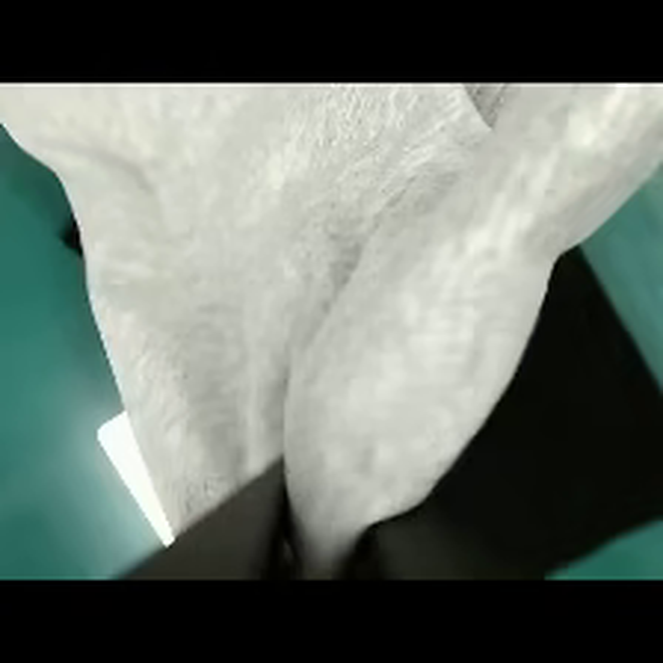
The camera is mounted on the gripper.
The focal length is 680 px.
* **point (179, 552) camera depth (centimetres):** 11.3
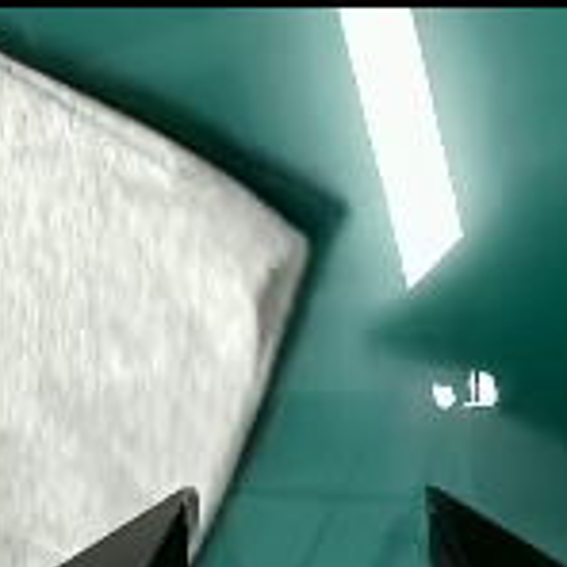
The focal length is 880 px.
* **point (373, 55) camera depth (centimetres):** 15.0
